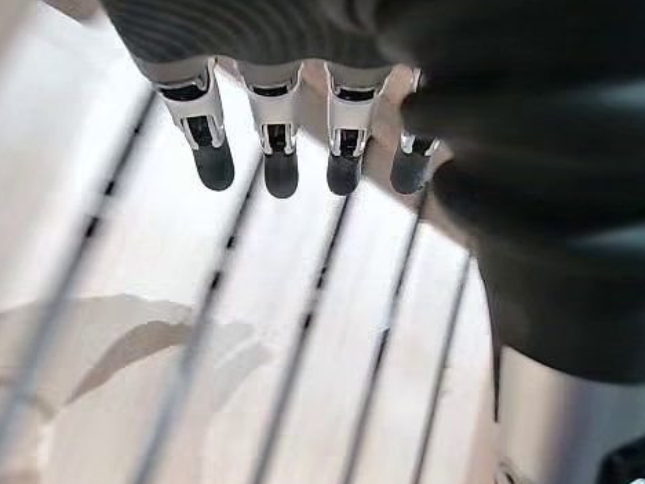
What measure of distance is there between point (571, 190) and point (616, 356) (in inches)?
1.00

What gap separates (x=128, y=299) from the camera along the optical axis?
0.825 ft

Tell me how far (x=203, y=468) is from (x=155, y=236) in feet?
0.492

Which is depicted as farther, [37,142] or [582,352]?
[37,142]

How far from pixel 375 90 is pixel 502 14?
0.295 ft

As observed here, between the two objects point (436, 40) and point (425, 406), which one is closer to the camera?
point (436, 40)

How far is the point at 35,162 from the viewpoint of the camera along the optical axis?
23.2 centimetres

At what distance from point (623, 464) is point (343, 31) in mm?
82

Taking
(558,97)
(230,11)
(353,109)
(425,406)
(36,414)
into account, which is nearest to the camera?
(558,97)

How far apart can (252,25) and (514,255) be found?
0.056 meters

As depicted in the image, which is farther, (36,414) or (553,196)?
(36,414)

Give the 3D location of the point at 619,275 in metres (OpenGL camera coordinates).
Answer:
(0.037, -0.004, -0.056)

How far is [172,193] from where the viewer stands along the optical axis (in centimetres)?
27.5

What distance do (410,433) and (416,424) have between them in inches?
0.43

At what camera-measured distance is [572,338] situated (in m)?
0.062

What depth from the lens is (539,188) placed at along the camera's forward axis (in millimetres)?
57

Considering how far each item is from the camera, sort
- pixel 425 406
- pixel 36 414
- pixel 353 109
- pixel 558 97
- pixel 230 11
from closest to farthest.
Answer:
pixel 558 97 < pixel 230 11 < pixel 353 109 < pixel 36 414 < pixel 425 406

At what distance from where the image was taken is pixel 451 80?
5.8cm

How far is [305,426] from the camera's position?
0.986 ft

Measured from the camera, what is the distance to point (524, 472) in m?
0.074

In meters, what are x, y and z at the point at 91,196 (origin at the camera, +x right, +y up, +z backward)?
(-0.132, 0.025, -0.248)

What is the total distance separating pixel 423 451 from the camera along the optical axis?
0.367 metres

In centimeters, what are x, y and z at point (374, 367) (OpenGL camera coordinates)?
(4.2, -10.2, -34.0)
